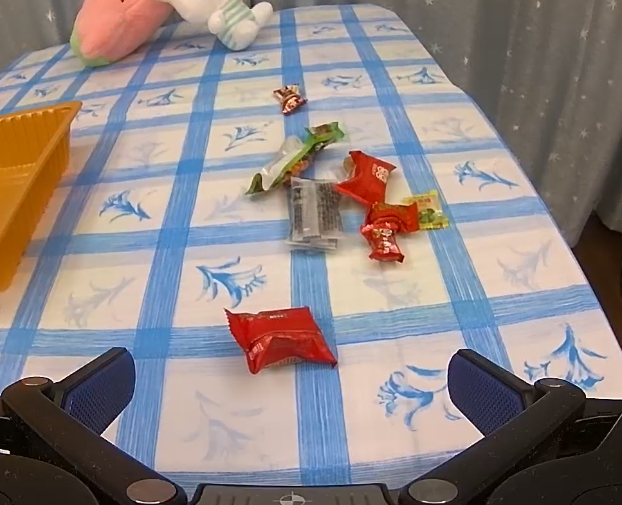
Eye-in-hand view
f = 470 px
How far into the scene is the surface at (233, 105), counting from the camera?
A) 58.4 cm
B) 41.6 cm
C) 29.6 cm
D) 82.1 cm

A)

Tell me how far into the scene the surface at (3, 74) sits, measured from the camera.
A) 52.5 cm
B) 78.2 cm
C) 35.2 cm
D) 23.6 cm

B)

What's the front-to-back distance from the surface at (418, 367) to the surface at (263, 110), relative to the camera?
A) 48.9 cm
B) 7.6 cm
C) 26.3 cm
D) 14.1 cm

C)

